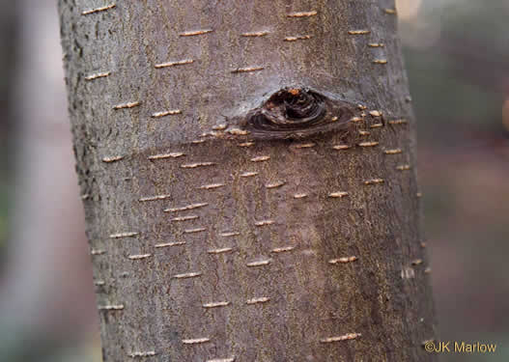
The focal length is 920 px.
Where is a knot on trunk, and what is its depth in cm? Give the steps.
Position in the image: (296, 115)
Edges: (241, 122), (353, 108)
Span in the image = sqrt((353 - 241)^2 + (122 - 108)^2) = 113 px
Real span ≈ 4.0 cm
Distance = focal length * real span / span in the image = 920 * 4.0 / 113 = 32.6 cm
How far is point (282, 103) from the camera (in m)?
0.326
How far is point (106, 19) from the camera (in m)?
0.345
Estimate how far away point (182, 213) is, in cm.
33.4
